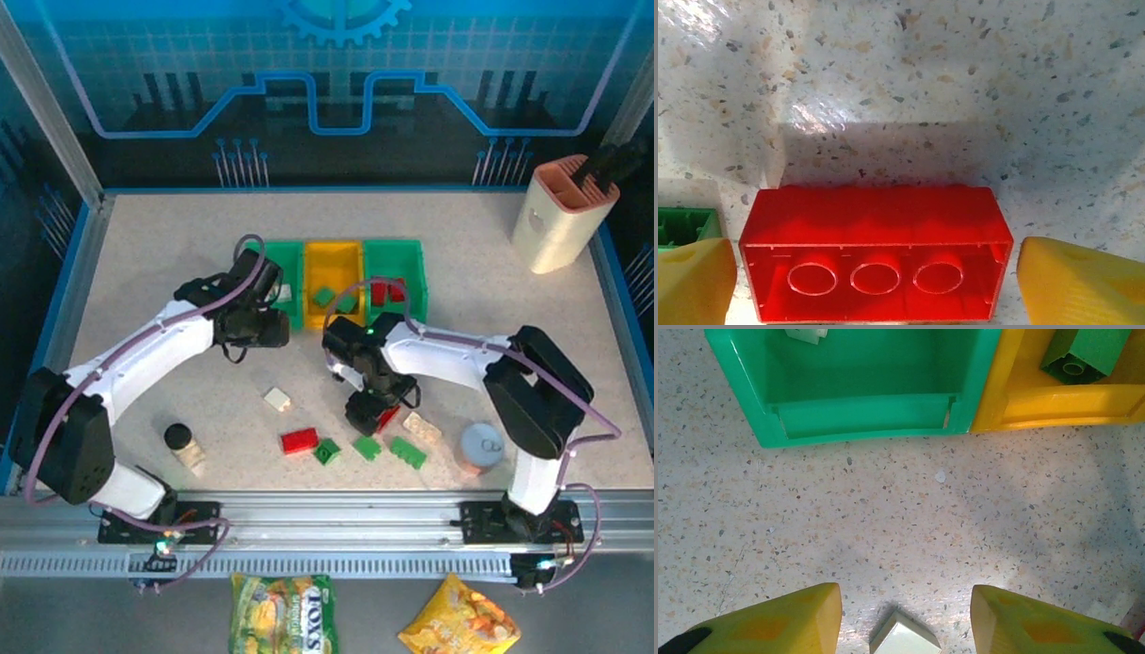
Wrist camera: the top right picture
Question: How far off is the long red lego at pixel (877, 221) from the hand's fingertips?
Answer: About 1.0 cm straight-line.

